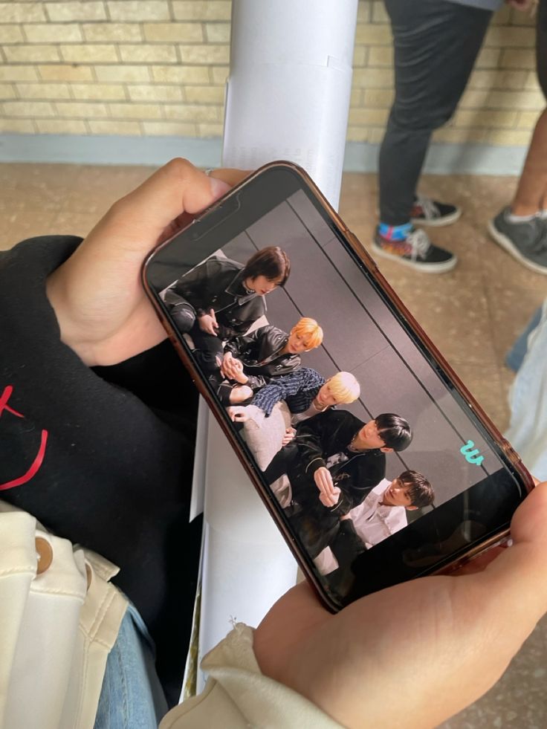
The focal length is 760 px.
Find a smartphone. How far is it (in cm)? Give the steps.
Pixel: (332, 391)
Edges: (209, 209), (447, 570)
Apparent size = √((447 - 209)² + (570 - 209)²) = 432 px
Real size ≈ 14.8 cm
Depth = focal length × real size / apparent size = 760 × 14.8 / 432 = 26.0 cm
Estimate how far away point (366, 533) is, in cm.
24.9
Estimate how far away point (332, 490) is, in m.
0.255
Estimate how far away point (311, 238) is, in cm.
27.0
